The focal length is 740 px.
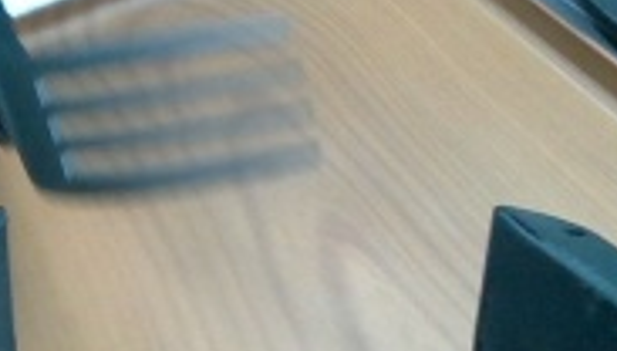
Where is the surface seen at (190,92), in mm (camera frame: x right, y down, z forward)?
(-49, -34, 300)

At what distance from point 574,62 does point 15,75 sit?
20.9cm

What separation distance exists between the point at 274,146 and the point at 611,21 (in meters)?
0.137

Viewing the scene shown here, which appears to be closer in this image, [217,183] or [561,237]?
[561,237]

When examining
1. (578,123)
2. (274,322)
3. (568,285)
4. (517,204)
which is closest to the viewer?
(568,285)

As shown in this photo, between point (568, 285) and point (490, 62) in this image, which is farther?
point (490, 62)

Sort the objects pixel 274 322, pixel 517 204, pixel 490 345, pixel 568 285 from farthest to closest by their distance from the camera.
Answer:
pixel 517 204 → pixel 274 322 → pixel 490 345 → pixel 568 285

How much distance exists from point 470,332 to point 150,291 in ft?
0.332

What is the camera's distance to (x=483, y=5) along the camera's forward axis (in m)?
0.328

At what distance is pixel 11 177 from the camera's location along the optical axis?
27.3 centimetres

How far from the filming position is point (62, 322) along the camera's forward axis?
9.12 inches

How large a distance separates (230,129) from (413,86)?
7.3 cm

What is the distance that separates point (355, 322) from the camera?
0.231 metres

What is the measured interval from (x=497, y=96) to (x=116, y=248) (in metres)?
0.153

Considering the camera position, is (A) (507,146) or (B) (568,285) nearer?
(B) (568,285)

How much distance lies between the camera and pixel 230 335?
0.748 ft

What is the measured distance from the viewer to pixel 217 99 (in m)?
0.296

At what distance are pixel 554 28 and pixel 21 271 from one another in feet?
0.727

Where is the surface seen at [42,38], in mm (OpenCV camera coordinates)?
(-123, -63, 326)

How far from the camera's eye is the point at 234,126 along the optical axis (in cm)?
28.7

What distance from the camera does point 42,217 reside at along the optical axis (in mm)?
259

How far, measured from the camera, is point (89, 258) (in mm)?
248

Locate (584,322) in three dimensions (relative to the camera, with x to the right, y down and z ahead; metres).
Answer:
(0.030, 0.016, 0.086)
